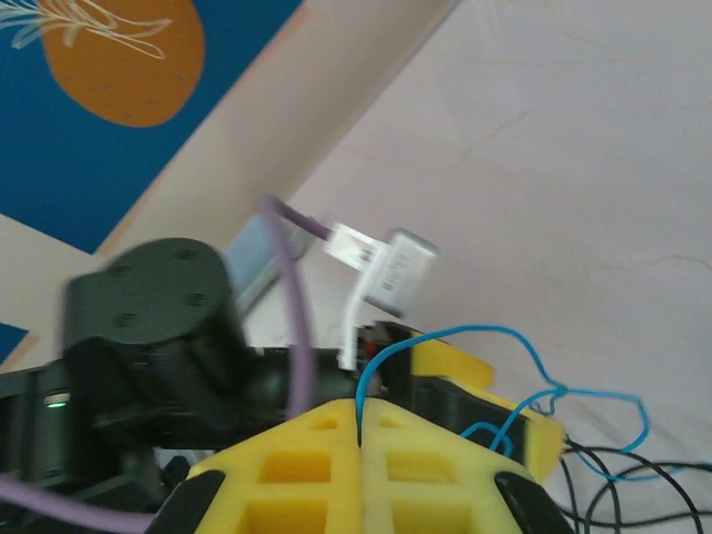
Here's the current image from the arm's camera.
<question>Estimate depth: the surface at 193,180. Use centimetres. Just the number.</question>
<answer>56.4</answer>
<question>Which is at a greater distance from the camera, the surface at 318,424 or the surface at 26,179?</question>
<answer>surface at 26,179</answer>
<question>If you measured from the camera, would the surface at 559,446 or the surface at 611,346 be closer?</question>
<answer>surface at 559,446</answer>
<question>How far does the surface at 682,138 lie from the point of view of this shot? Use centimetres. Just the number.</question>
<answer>36.1</answer>
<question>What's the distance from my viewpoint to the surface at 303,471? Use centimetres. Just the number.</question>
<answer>7.4</answer>
